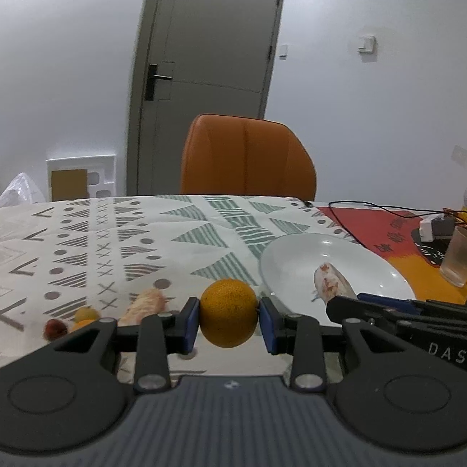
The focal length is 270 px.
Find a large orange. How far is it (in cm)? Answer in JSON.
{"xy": [228, 304], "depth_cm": 13.5}
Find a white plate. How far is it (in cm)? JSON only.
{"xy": [290, 260], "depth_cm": 34.2}
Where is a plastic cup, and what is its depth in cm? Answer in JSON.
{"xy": [456, 257], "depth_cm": 38.0}
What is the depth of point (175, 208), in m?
0.468
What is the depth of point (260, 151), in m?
0.832
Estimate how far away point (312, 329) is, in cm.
8.9
